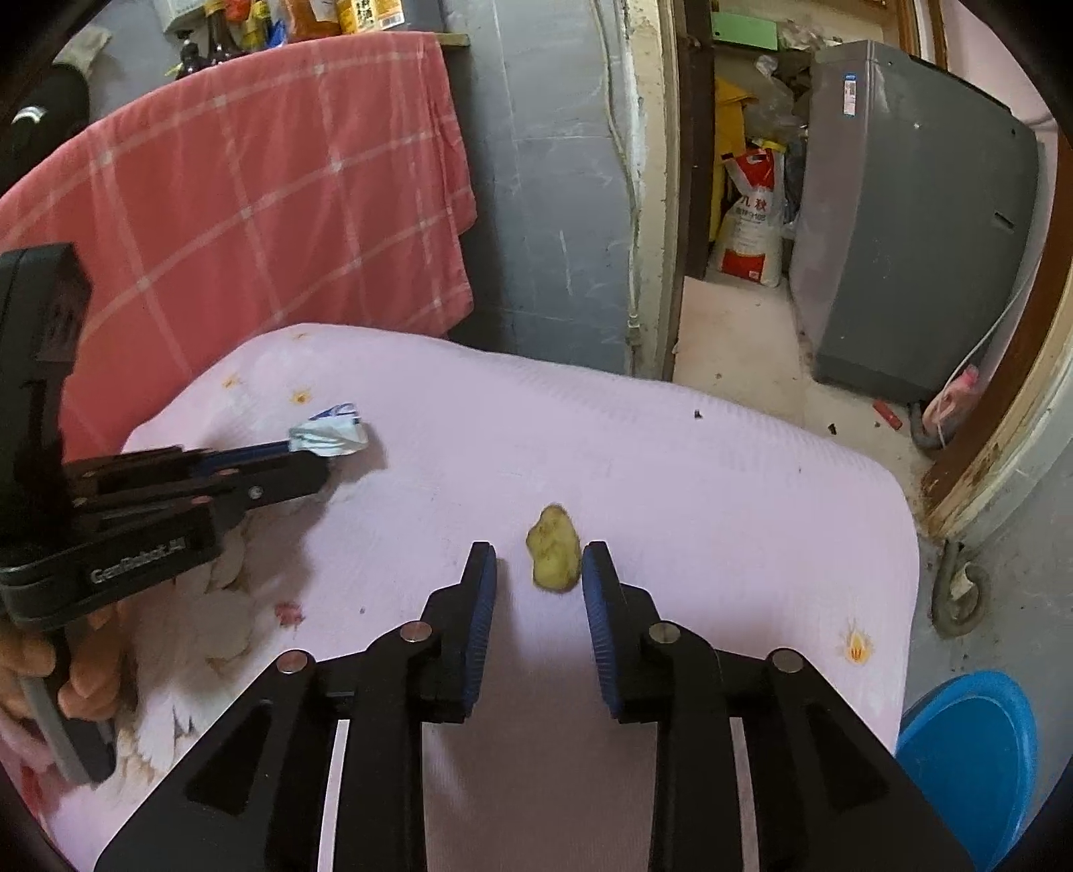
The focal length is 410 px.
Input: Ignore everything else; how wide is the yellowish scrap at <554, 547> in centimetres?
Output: 1.6 cm
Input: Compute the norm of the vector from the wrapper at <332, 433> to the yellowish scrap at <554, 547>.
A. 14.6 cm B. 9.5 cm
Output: B
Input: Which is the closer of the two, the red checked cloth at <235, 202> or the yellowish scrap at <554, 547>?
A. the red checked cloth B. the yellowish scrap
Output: B
